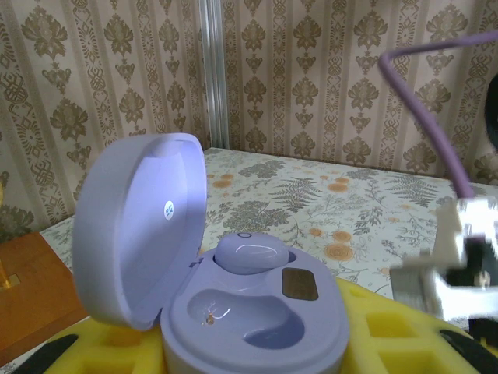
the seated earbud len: 0.021 m.
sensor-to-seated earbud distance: 0.083 m.
